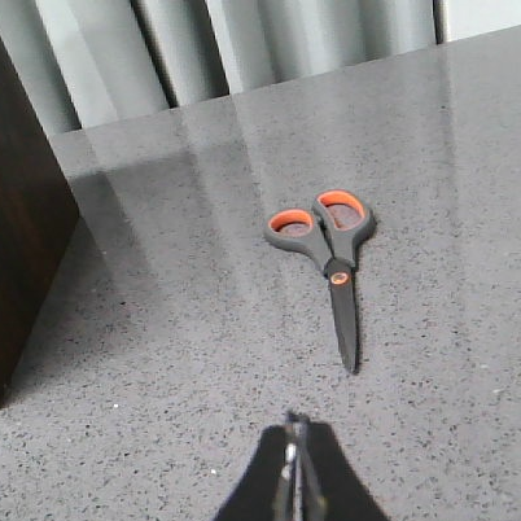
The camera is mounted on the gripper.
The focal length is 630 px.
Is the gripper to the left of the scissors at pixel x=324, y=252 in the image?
Yes.
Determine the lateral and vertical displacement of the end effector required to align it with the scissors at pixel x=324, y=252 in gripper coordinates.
22 mm right and 50 mm down.
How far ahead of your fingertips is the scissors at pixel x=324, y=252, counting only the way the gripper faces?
About 313 mm.
